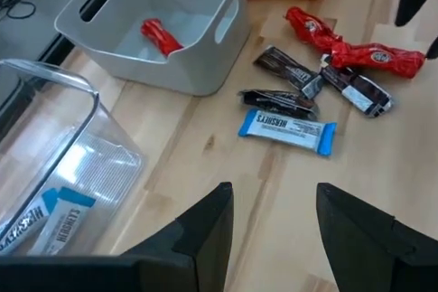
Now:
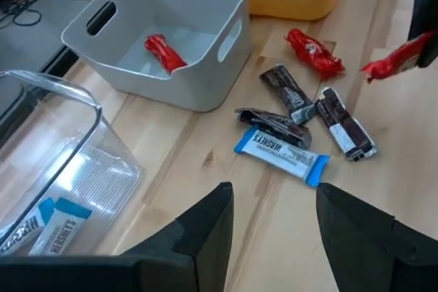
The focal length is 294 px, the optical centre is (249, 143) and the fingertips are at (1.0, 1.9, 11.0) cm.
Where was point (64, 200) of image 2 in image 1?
[67, 189]
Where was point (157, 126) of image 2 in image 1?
[157, 112]
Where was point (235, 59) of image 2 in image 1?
[233, 40]
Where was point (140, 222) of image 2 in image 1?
[144, 209]
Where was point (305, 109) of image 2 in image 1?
[314, 82]
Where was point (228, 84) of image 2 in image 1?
[226, 66]
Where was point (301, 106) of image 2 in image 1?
[308, 80]
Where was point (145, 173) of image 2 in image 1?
[147, 159]
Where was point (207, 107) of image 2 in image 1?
[207, 90]
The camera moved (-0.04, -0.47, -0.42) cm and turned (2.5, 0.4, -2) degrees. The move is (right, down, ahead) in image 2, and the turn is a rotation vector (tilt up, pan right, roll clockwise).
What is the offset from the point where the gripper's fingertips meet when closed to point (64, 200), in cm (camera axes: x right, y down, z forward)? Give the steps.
In image 1: (67, 189)
Lens distortion: small
Corrected for the turn = (67, 189) rotated by (-2.5, -0.4, 2) degrees = (61, 196)
Parallax in y = 196 - 200 = -4 px, too small to triangulate
Estimated depth ~ 28.9 cm
Right of the camera ~ -18.4 cm
Down from the camera ~ 5.6 cm
From the fingertips = (right, down, depth) - fingertips = (-18.4, 5.6, 28.9) - (1.0, 1.9, 11.0) = (-19.4, 3.7, 17.9) cm
Would the fingertips close on that exact spot? no
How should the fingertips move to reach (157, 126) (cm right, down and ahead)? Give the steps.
In image 1: (157, 112)
Lens distortion: small
Corrected for the turn = (157, 112) rotated by (-2.5, -0.4, 2) degrees = (156, 122)
Parallax in y = 122 - 126 = -4 px, too small to triangulate
Estimated depth ~ 34.7 cm
Right of the camera = (x - centre x) * depth / focal length = (157 - 249) * 34.7 / 294 = -10.9 cm
Down from the camera = (y - centre y) * depth / focal length = (126 - 143) * 34.7 / 294 = -2.0 cm
From the fingertips = (right, down, depth) - fingertips = (-10.9, -2.0, 34.7) - (1.0, 1.9, 11.0) = (-11.9, -3.9, 23.7) cm
Would the fingertips close on that exact spot? no
